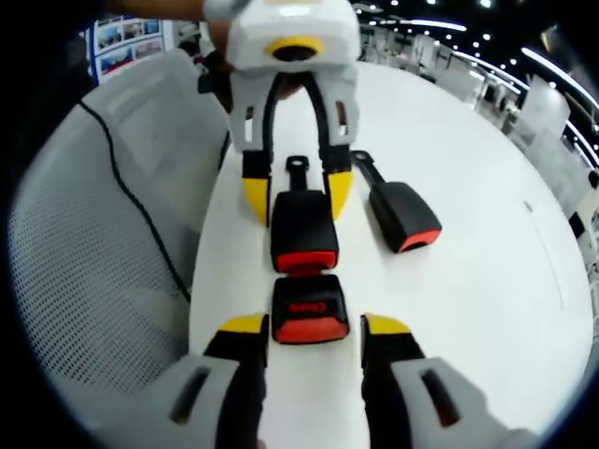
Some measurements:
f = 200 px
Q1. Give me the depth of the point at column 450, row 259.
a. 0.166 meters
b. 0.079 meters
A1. a

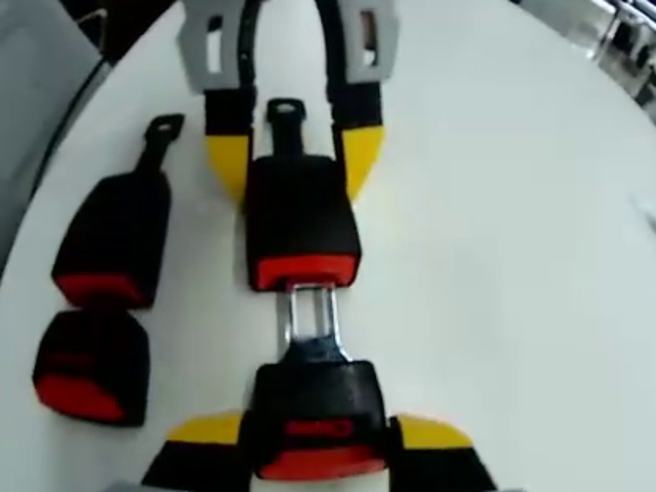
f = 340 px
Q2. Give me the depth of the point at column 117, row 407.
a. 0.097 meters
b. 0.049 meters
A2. a

